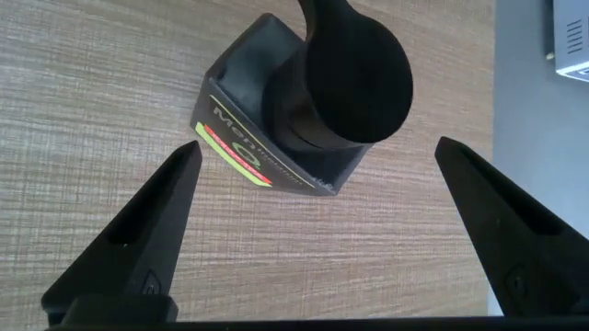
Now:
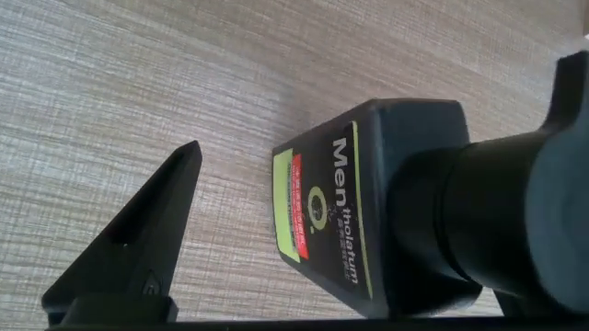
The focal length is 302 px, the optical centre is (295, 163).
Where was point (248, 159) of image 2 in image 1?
[168, 110]
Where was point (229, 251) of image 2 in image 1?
hidden
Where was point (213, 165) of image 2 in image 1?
[135, 119]
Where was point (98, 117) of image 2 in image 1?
[8, 81]
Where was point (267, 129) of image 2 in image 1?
[183, 81]
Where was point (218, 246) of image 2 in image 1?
hidden
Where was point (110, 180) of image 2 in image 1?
[32, 140]
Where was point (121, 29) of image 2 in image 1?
out of view
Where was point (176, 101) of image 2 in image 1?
[87, 61]
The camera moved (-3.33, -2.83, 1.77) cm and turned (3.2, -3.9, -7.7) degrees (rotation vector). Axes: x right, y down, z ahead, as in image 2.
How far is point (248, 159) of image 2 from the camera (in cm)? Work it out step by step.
In image 1: (168, 110)
Lens distortion: small
Corrected for the turn = (168, 110) rotated by (-3.2, 3.9, 7.7) degrees = (199, 114)
Parallax in x = 199 - 248 = -49 px
Pixels from centre = 199 - 295 = -96 px
Depth = (focal length × move right - pixels from centre × move ahead) / parallax = (302 × (-3.33) - (-96) × 1.77) / (-49) = (-1005.66 - (-169.92)) / (-49) = -835.74 / (-49) = 17.1 cm
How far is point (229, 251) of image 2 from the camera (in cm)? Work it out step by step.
In image 1: hidden, so can't triangulate
Estimated depth ≈ 16.2 cm
